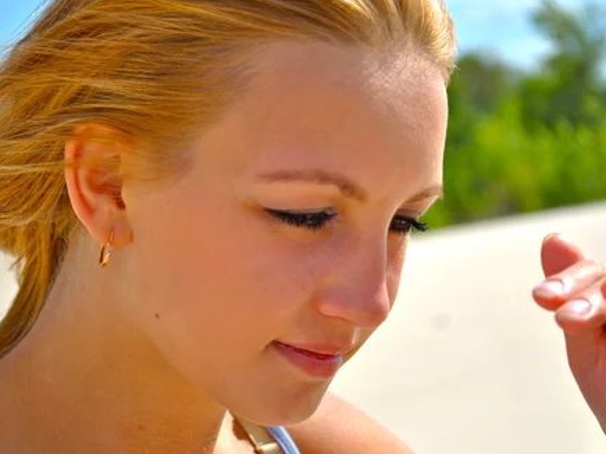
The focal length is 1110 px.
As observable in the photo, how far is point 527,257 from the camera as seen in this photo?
22.9 ft

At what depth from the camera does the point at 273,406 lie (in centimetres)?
140

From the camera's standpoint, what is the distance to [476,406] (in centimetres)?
463

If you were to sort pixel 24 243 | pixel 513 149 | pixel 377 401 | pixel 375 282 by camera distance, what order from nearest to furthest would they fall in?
pixel 375 282 → pixel 24 243 → pixel 377 401 → pixel 513 149

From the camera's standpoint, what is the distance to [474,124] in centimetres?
1537

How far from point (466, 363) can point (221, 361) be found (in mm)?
3814

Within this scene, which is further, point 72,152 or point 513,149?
point 513,149

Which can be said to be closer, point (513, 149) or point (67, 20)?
point (67, 20)

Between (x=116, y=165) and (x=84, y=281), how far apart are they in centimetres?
19

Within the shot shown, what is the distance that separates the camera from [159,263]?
1.42 metres

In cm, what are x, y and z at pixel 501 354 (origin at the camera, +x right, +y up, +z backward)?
(94, -61, -523)

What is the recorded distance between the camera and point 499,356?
5210mm

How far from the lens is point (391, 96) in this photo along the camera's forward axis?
140cm

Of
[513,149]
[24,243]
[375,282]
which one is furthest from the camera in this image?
[513,149]

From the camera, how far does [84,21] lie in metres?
1.49

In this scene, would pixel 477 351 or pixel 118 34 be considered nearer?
pixel 118 34

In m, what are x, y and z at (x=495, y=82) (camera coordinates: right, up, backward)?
(4.06, 3.05, -23.25)

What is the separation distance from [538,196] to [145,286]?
12899mm

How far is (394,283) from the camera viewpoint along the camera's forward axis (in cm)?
144

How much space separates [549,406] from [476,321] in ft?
3.67

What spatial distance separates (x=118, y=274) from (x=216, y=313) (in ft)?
0.62

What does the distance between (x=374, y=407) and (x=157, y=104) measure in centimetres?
324

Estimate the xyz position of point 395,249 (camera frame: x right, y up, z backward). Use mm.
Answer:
(122, -29, -1456)
